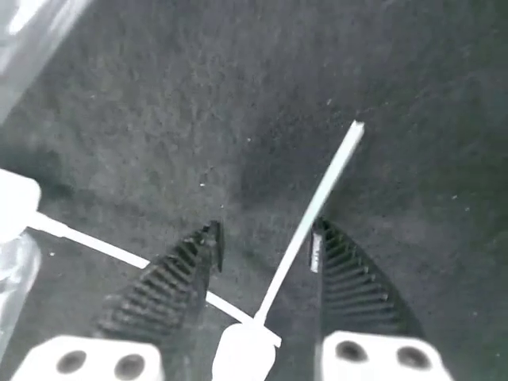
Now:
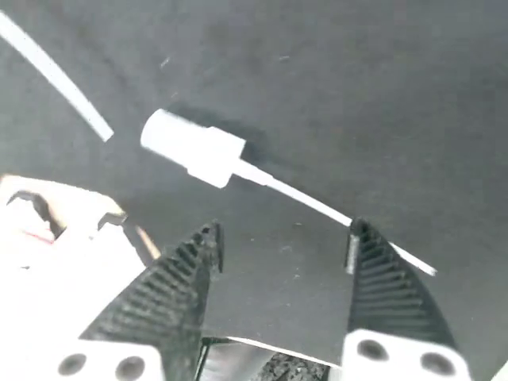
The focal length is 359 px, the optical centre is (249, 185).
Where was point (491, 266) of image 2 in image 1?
out of view
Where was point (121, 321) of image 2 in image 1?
on the gripper
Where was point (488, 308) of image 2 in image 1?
out of view
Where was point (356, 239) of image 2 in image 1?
on the gripper
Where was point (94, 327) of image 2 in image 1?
on the gripper
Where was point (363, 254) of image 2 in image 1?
on the gripper
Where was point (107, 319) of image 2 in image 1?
on the gripper
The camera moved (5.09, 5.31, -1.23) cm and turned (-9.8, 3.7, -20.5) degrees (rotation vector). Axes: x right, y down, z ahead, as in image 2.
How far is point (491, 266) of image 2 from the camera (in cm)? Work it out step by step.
In image 1: out of view, so can't triangulate
Depth ≈ 17.5 cm
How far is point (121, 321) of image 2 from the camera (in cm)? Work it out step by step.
In image 1: it moves with the camera, so can't triangulate
Depth ≈ 8.6 cm
